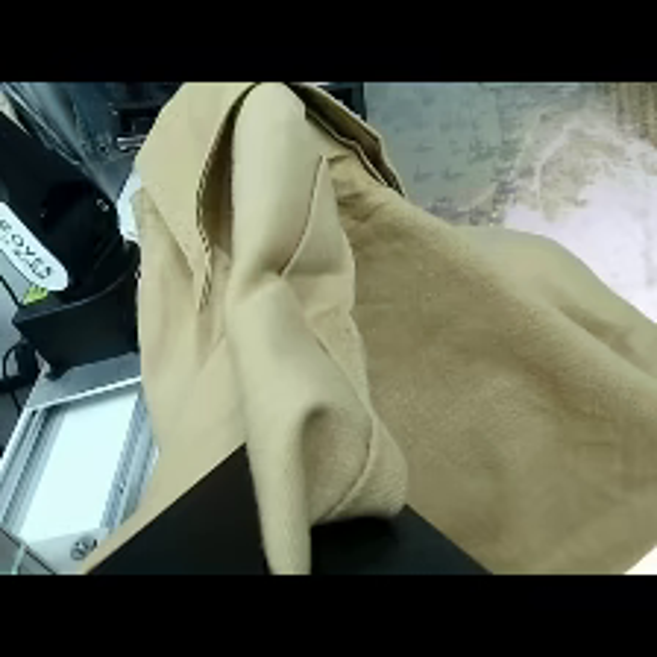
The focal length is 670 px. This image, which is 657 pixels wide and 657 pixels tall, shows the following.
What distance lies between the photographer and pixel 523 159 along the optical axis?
64.0 centimetres

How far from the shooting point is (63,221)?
52.6 centimetres

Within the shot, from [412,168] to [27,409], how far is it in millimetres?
458

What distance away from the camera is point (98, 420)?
2.006 feet

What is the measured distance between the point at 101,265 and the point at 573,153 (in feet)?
1.434

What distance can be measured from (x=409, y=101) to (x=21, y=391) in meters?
0.558

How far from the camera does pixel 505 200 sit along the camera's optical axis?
604 mm

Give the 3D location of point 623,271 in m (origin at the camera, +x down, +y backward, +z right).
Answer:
(-0.067, -0.490, 0.246)

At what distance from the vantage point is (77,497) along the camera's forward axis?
55.0cm

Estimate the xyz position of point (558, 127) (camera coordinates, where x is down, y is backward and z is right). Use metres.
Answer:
(-0.229, -0.656, 0.267)

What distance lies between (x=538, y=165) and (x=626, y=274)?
0.181 m

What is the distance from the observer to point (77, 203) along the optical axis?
0.535 m

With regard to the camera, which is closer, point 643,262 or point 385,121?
point 643,262

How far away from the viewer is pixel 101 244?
0.570 meters

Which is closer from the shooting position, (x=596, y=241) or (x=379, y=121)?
(x=596, y=241)

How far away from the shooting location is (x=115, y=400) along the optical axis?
624 millimetres

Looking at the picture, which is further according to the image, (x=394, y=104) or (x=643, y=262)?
(x=394, y=104)

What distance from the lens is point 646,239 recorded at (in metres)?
0.500

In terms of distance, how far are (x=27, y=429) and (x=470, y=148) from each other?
518 mm

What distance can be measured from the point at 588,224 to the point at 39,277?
445 millimetres

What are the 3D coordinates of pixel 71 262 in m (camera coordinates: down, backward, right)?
(-0.081, -0.544, -0.172)
